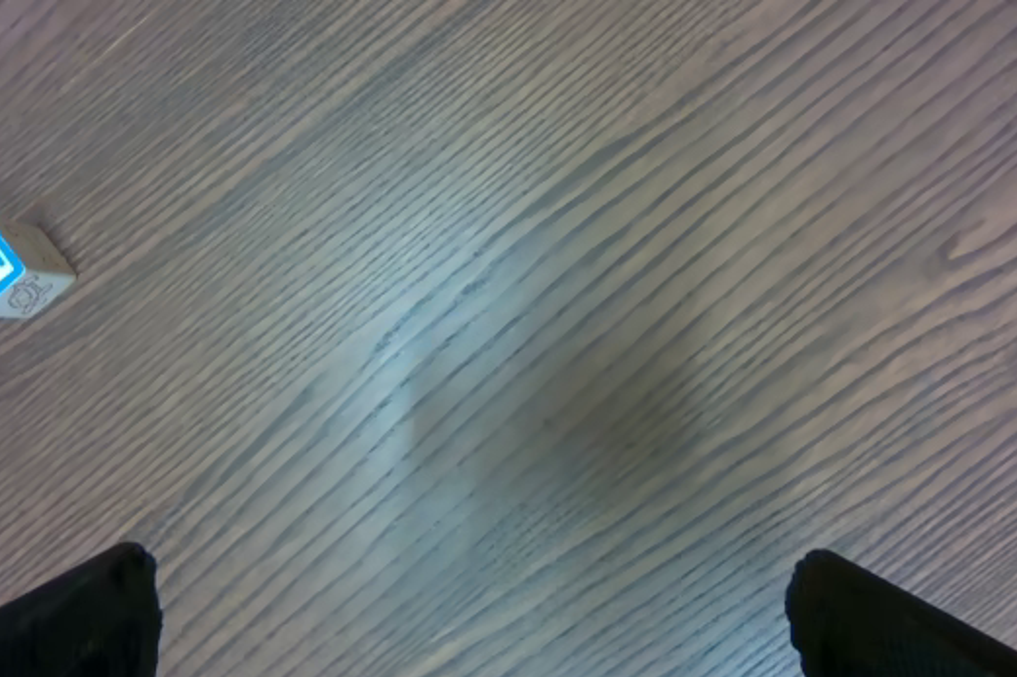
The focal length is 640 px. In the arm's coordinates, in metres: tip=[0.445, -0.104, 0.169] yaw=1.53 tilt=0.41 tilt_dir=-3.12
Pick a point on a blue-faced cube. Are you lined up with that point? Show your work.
Blue-faced cube: at (0, 266)
Where the gripper would land: (501, 423)
Error right in the image ≈ -0.198 m
Error up in the image ≈ 0.064 m
Image right, in the arm's axes = (cos(yaw), sin(yaw)) = (cos(1.53), sin(1.53)) = (0.041, 0.999)
Image up, in the arm's axes = (-sin(yaw), cos(yaw)) = (-0.999, 0.041)
Move = error right * image right + error up * image up = -0.198 * (0.041, 0.999) + 0.064 * (-0.999, 0.041) = (-0.072, -0.195) m
Goal = tip + move = (0.445, -0.104) + (-0.072, -0.195) = (0.373, -0.299) m
Length of the move = sqrt((-0.072)^2 + (-0.195)^2) = 0.208 m
Lined up (within 0.02 m)? 0.208 >= 0.02, so no
